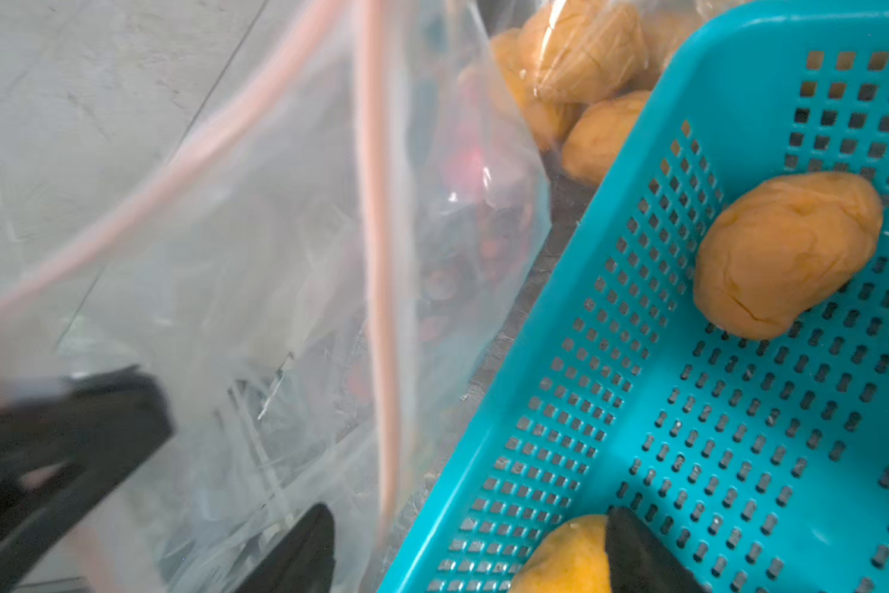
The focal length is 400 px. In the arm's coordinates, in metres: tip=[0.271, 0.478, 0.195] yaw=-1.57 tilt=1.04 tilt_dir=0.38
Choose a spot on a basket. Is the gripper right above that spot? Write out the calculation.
Basket: pixel (838, 464)
Where the gripper would land: (638, 518)
Gap right in the picture ≈ 0.094 m
Gap up in the picture ≈ 0.023 m
Picture right, in the arm's axes = (cos(yaw), sin(yaw)) = (cos(-1.57), sin(-1.57)) = (0.001, -1.000)
Picture up, in the arm's axes = (-sin(yaw), cos(yaw)) = (1.000, 0.001)
Move = gap right · picture right + gap up · picture up = 0.094 · (0.001, -1.000) + 0.023 · (1.000, 0.001) = (0.023, -0.094) m
Target = tip + move = (0.271, 0.478) + (0.023, -0.094) = (0.294, 0.384) m
Distance to move = √(0.023² + (-0.094)²) = 0.097 m
Lined up (within 0.02 m)? 0.097 ≥ 0.02, so no
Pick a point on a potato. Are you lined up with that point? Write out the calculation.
Potato: pixel (791, 240)
Where the gripper would land: (638, 518)
Gap right in the picture ≈ 0.097 m
Gap up in the picture ≈ 0.108 m
Picture right, in the arm's axes = (cos(yaw), sin(yaw)) = (cos(-1.57), sin(-1.57)) = (0.001, -1.000)
Picture up, in the arm's axes = (-sin(yaw), cos(yaw)) = (1.000, 0.001)
Move = gap right · picture right + gap up · picture up = 0.097 · (0.001, -1.000) + 0.108 · (1.000, 0.001) = (0.108, -0.097) m
Target = tip + move = (0.271, 0.478) + (0.108, -0.097) = (0.379, 0.381) m
Distance to move = √(0.108² + (-0.097)²) = 0.145 m
Lined up (within 0.02 m)? 0.145 ≥ 0.02, so no
